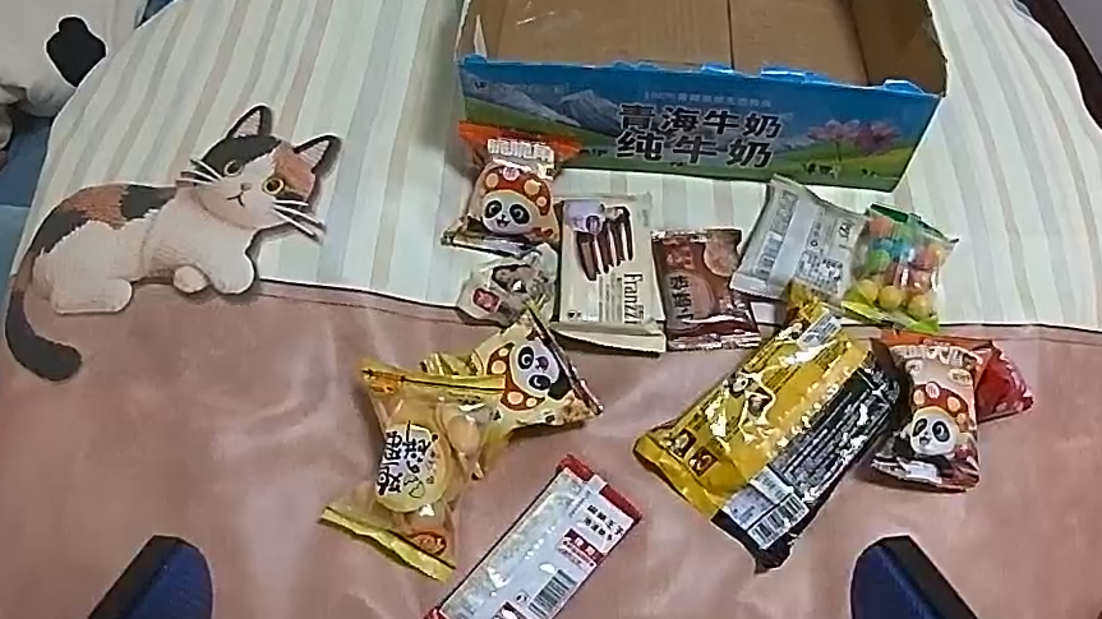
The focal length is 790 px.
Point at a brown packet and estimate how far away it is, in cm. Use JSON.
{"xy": [700, 286], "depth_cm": 54.5}
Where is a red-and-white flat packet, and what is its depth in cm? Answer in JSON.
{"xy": [536, 583], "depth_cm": 48.1}
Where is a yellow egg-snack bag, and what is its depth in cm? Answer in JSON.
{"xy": [413, 467], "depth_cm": 48.4}
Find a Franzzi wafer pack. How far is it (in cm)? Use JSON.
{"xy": [611, 276], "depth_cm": 54.1}
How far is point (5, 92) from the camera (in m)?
0.894
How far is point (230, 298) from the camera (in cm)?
52.5
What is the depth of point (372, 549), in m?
0.477
